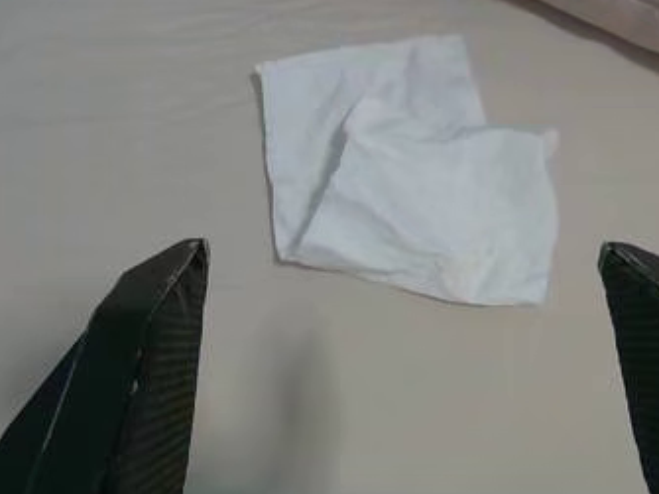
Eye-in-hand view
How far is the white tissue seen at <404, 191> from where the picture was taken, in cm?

Depth: 32.0 cm.

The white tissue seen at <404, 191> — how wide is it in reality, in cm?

About 11.4 cm, judging by the image.

